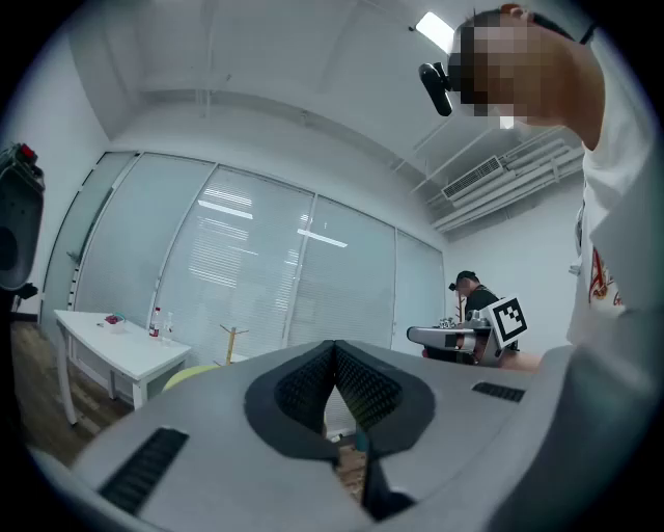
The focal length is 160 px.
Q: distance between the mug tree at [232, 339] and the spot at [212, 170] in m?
1.54
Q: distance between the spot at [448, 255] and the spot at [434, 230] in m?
0.51
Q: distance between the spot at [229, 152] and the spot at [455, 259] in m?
3.47
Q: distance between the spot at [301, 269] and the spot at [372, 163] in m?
1.99
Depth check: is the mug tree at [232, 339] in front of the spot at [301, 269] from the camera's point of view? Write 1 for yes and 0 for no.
1
